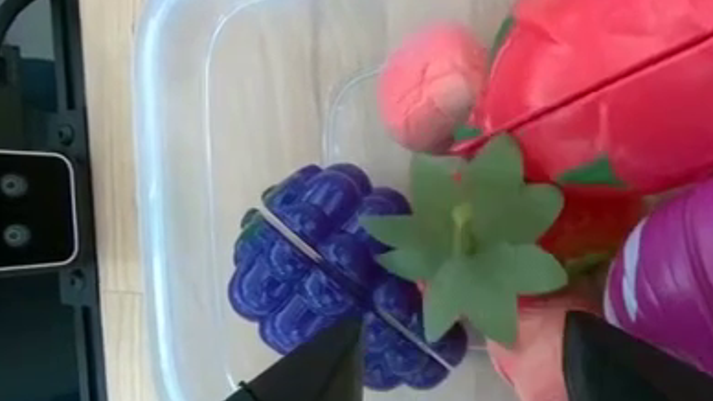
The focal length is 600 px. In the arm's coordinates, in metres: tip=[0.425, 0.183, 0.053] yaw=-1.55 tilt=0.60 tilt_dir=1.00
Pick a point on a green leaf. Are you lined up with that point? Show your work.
Green leaf: at (497, 252)
Spot straight below the gripper: (479, 327)
Gap right in the image ~ 0.002 m
Gap up in the image ~ 0.015 m
Image right, in the arm's axes = (cos(yaw), sin(yaw)) = (cos(-1.55), sin(-1.55)) = (0.021, -1.000)
Image up, in the arm's axes = (-sin(yaw), cos(yaw)) = (1.000, 0.021)
Move = gap right * image right + gap up * image up = 0.002 * (0.021, -1.000) + 0.015 * (1.000, 0.021) = (0.015, -0.002) m
Target = tip + move = (0.425, 0.183) + (0.015, -0.002) = (0.440, 0.181) m
Length of the move = sqrt(0.015**2 + (-0.002)**2) = 0.015 m
Lined up (within 0.02 m)? 0.015 < 0.02, so yes
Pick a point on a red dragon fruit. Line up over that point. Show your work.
Red dragon fruit: at (679, 37)
Spot straight below the gripper: (479, 327)
Gap right in the image ~ 0.035 m
Gap up in the image ~ 0.051 m
Image right, in the arm's axes = (cos(yaw), sin(yaw)) = (cos(-1.55), sin(-1.55)) = (0.021, -1.000)
Image up, in the arm's axes = (-sin(yaw), cos(yaw)) = (1.000, 0.021)
Move = gap right * image right + gap up * image up = 0.035 * (0.021, -1.000) + 0.051 * (1.000, 0.021) = (0.052, -0.034) m
Target = tip + move = (0.425, 0.183) + (0.052, -0.034) = (0.477, 0.149) m
Length of the move = sqrt(0.052**2 + (-0.034)**2) = 0.062 m
Already lined up (within 0.02 m)? 0.062 >= 0.02, so no
